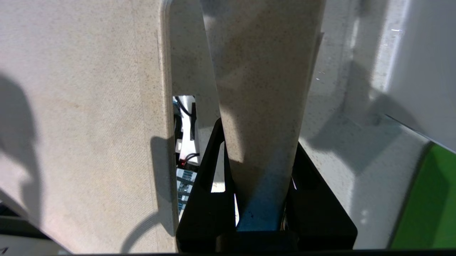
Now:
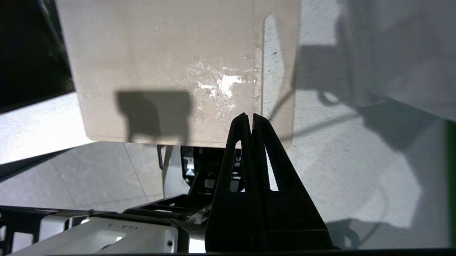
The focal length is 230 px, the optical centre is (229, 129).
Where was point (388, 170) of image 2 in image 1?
[350, 192]
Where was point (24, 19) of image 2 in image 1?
out of view
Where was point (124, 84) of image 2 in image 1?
out of view
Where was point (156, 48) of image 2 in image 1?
out of view
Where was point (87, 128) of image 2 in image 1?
out of view
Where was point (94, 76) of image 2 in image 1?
out of view
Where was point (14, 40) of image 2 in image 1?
out of view
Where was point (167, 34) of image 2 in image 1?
out of view
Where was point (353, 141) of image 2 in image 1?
[325, 157]
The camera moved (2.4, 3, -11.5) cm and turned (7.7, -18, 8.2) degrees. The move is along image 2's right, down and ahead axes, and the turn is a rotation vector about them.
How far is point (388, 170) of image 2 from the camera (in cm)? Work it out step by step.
Same point in image 1: (350, 192)
Lens distortion: small
Without the rotation = (350, 192) rotated by (-7.7, 18, -8.2) degrees = (490, 220)
Disparity in x = 490 - 388 = 102 px
Pixels from centre = 490 - 229 = 261 px
Depth = (focal length · move right - pixels from centre · move ahead) / disparity = (230 · 2.4 - 261 · (-11.5)) / 102 = (552 - (-3001.5)) / 102 = 3553.5 / 102 = 34.8 cm
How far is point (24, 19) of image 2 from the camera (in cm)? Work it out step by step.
Same point in image 1: out of view, so can't triangulate
Estimated depth ≈ 54.0 cm
